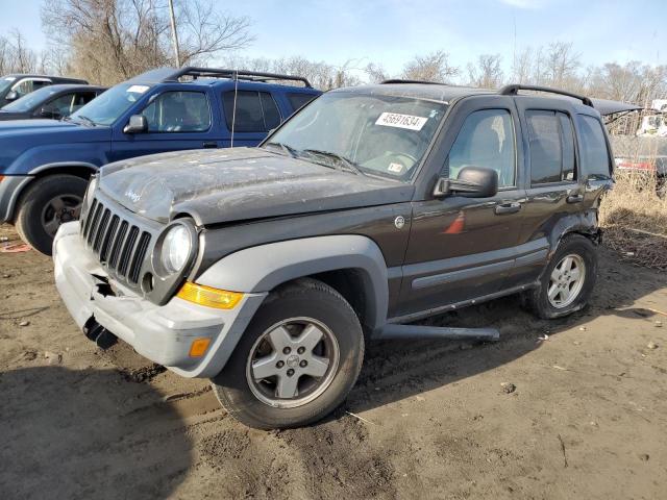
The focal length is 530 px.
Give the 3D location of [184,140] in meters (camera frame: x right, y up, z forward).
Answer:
(-1.71, 1.26, 6.11)

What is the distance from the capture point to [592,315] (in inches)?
197

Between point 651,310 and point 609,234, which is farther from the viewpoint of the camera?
point 609,234

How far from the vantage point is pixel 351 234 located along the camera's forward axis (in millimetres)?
2906

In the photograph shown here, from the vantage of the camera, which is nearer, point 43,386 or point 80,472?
point 80,472

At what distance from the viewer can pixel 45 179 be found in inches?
208

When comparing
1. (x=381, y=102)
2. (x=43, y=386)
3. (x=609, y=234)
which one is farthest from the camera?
(x=609, y=234)

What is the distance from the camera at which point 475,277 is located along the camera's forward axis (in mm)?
3676

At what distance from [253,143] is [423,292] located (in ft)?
13.0

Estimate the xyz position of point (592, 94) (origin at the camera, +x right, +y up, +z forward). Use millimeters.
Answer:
(7247, 4360, 14891)

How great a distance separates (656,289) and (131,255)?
18.4 ft

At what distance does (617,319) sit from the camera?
4.95 meters

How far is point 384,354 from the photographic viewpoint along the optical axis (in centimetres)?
387

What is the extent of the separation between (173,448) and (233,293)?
94 cm

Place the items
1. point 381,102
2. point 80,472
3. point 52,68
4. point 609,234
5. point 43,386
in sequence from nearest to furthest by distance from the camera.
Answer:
point 80,472
point 43,386
point 381,102
point 609,234
point 52,68

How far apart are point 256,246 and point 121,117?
3.97 metres

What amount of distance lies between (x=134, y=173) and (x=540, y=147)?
2933 mm

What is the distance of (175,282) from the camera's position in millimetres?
2496

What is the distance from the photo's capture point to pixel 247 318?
2508 millimetres

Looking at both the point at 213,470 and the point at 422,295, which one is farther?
the point at 422,295

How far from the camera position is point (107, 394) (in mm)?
3109

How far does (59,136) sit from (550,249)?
15.7ft

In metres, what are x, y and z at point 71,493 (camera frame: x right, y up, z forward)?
(-1.17, -1.09, 2.38)
